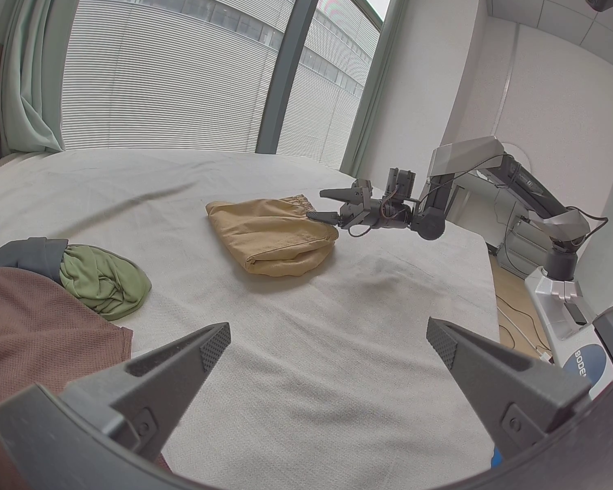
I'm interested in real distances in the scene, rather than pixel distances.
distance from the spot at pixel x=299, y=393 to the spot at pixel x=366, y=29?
Best guess: 2.62 m.

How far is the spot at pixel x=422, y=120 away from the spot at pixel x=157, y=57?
Around 2.13 m, point to point.

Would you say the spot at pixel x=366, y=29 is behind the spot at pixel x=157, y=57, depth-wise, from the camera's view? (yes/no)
Yes.

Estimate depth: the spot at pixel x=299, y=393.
I'd say 0.21 m.

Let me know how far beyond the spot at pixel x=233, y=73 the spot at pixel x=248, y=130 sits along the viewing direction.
My estimate is 0.31 m.

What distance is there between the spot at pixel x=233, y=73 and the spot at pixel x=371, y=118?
Approximately 1.40 m.

